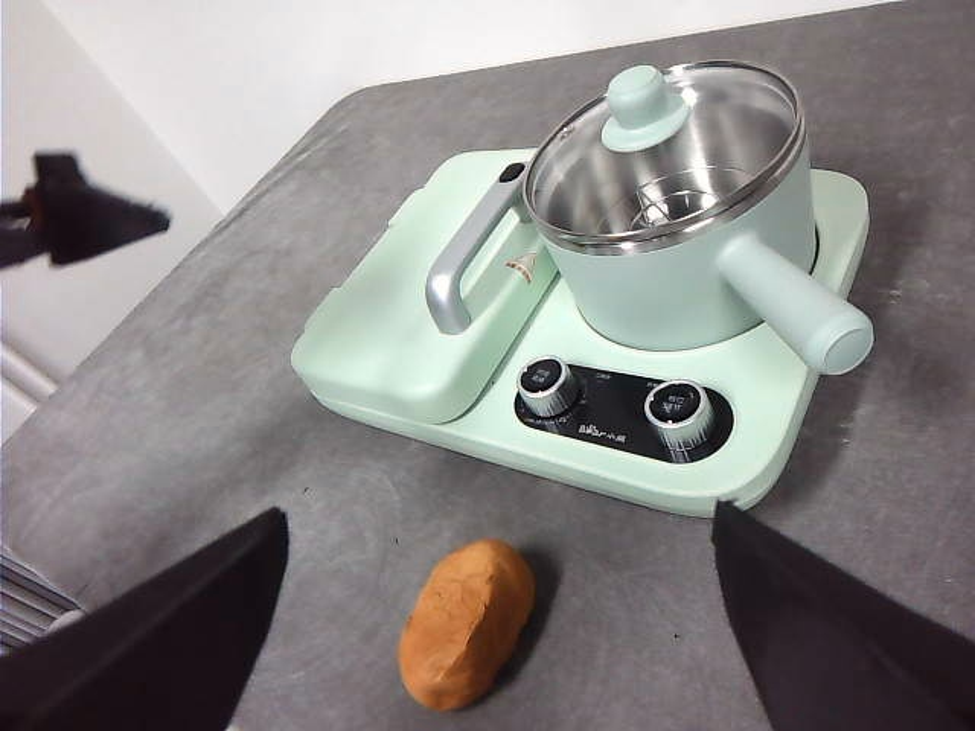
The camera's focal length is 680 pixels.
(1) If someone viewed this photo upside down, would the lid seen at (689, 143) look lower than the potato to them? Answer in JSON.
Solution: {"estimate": "yes"}
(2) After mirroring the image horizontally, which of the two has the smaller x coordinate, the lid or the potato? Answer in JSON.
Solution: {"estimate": "the lid"}
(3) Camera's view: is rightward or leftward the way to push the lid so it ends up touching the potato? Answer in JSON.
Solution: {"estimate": "leftward"}
